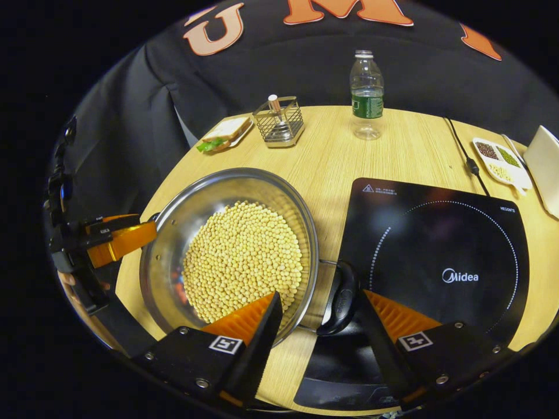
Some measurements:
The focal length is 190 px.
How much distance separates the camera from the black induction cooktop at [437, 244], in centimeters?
It's 15.1 cm away.
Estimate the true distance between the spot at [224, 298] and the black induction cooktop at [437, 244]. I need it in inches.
Best guess: 10.2 in.
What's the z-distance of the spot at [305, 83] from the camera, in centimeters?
Approximately 49.5 cm.
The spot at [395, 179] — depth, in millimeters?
About 252 mm from the camera.
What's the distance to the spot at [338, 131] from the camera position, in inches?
The camera is 14.4 in from the spot at [338, 131].
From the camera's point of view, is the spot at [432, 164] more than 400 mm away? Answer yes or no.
No.
